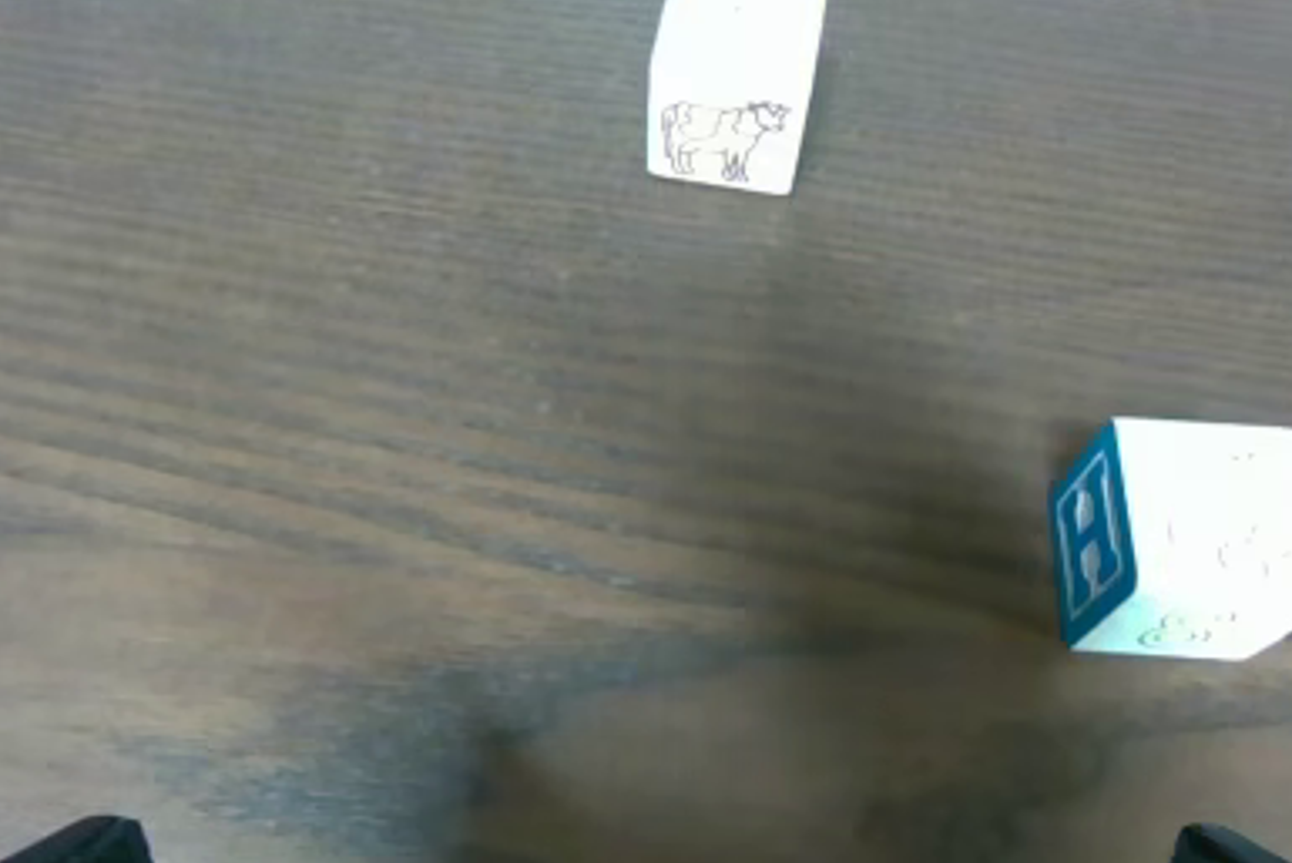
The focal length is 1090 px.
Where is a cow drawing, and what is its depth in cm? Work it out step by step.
Pixel: (699, 129)
Edges: (662, 141), (760, 141)
Span in pixels = 760 - 662 = 98 px
Actual span ≈ 2.0 cm
Depth = focal length · actual span / span in pixels = 1090 · 2.0 / 98 = 22.2 cm
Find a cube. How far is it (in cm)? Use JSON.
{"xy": [1186, 508], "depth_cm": 16.5}
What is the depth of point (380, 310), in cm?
21.4
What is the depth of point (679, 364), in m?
0.210
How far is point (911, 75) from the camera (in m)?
0.244
